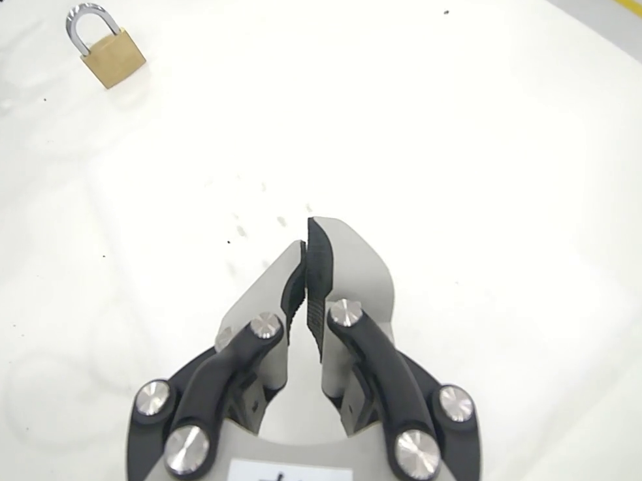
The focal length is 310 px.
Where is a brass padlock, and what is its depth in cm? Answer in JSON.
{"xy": [113, 57], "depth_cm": 26.4}
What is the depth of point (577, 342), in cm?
15.3
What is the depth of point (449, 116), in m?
0.21
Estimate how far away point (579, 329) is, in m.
0.15
